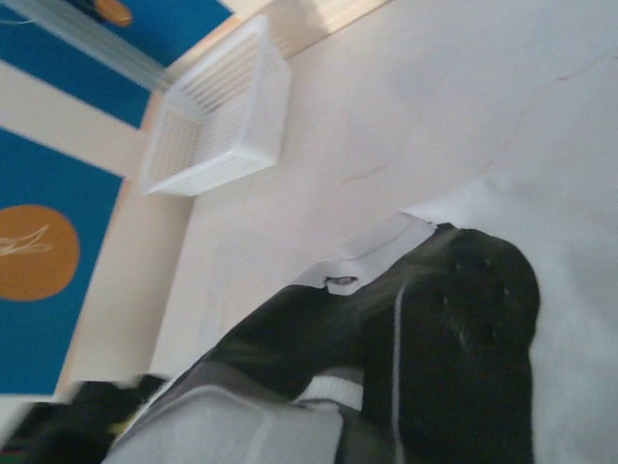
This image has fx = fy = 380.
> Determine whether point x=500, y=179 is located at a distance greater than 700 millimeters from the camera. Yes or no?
No.
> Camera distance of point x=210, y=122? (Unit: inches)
33
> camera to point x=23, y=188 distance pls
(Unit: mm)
630
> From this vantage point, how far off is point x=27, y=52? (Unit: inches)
26
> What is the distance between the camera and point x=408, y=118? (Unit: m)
0.46
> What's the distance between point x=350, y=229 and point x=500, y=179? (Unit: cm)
18
